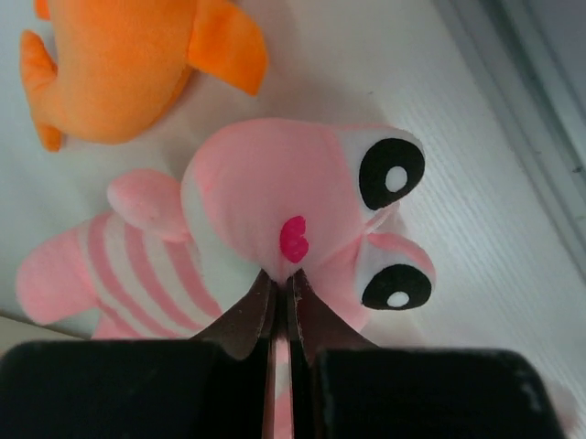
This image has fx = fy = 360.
Which of these two is further from the camera: the pale-pink striped toy at x=265, y=201, the orange toy at x=119, y=73?
Options: the pale-pink striped toy | the orange toy
the orange toy
Pixel x=211, y=70 and pixel x=169, y=155: how much farther off is the second one?
Options: 3.0 centimeters | 6.0 centimeters
6.0 centimeters
Give the depth of pixel x=164, y=229 relative to the camera.
Options: 9.2 centimeters | 16.2 centimeters
16.2 centimeters
Given pixel x=542, y=282 and pixel x=343, y=242, return the one closer to the camera.
Options: pixel x=343, y=242 | pixel x=542, y=282
pixel x=343, y=242
Does the gap between the lens and pixel x=51, y=128 exceed 30 centimeters?
Options: Yes | No
No
Tell me how far into the scene pixel x=548, y=347 sits, measured from the camera.
Options: 40.8 centimeters | 155.9 centimeters | 20.8 centimeters | 79.7 centimeters
20.8 centimeters
